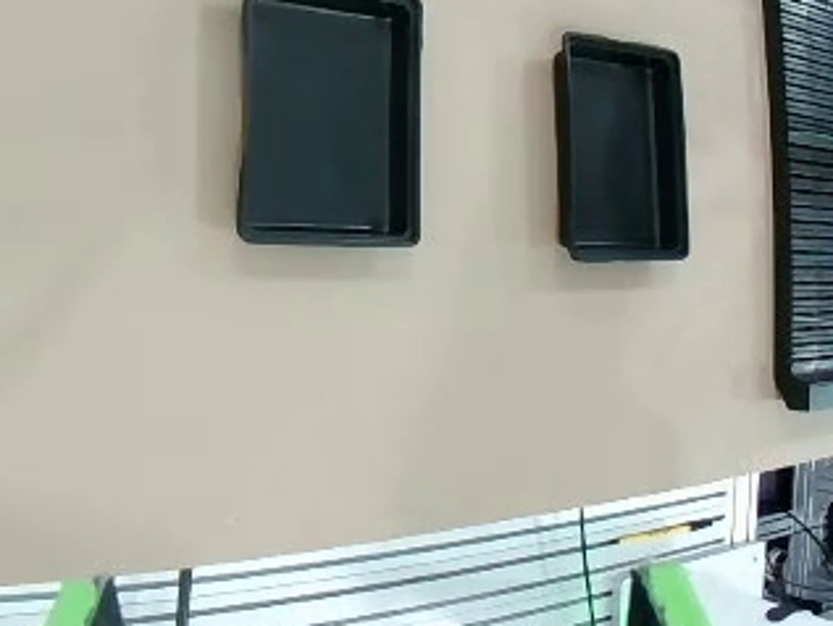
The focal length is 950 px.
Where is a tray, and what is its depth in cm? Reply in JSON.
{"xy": [332, 51], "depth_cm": 67.9}
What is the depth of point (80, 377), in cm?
60.0
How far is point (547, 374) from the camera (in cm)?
77.8
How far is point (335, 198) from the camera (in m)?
0.683
